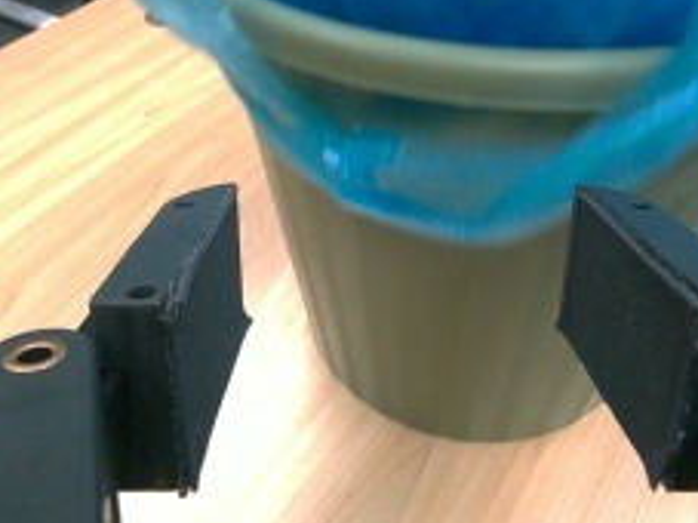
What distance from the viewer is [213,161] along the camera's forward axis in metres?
0.43

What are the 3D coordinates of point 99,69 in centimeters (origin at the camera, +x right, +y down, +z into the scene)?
(-19.5, -15.1, 51.6)

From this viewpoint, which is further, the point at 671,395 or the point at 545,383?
the point at 545,383

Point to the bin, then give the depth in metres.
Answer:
(468, 303), 0.217 metres

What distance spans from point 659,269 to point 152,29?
0.55 m

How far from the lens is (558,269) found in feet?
0.66

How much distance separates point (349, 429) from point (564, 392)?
0.307 feet

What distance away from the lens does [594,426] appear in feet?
0.96

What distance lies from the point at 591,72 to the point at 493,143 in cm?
3.1

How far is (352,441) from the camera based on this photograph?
0.29m

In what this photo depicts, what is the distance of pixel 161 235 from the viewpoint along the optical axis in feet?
0.30

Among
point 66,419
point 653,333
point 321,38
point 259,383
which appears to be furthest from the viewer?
point 259,383

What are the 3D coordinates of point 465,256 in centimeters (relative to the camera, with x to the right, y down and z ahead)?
(3.5, -0.2, 20.0)

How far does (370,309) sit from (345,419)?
7.9 centimetres

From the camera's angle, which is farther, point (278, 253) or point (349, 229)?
point (278, 253)

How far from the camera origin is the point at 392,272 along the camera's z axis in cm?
21.9

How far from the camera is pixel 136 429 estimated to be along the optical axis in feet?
0.26

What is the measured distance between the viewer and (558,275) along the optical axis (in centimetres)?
20.3
